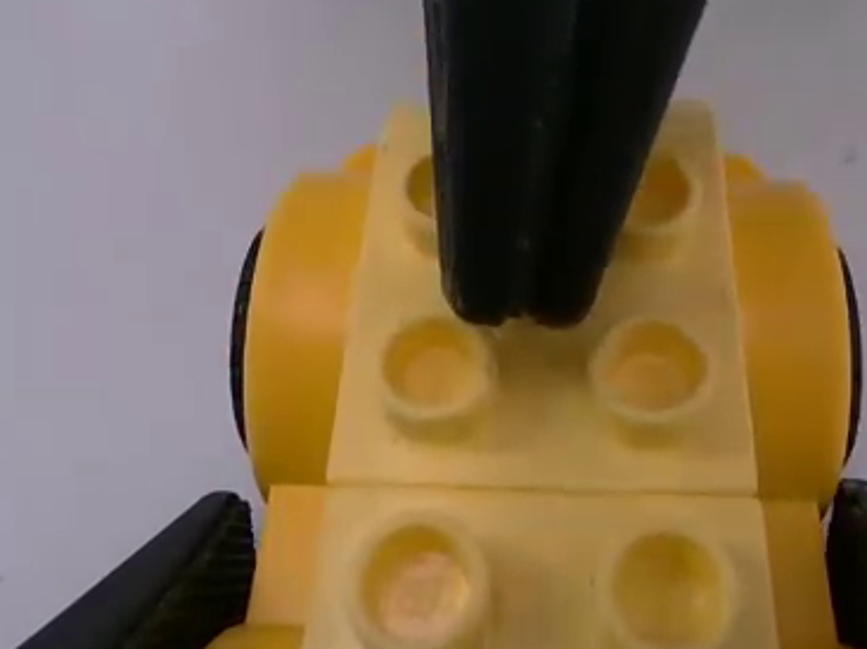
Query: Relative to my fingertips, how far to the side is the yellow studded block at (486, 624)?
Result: Left by 3mm
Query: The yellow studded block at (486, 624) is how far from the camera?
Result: ~62mm
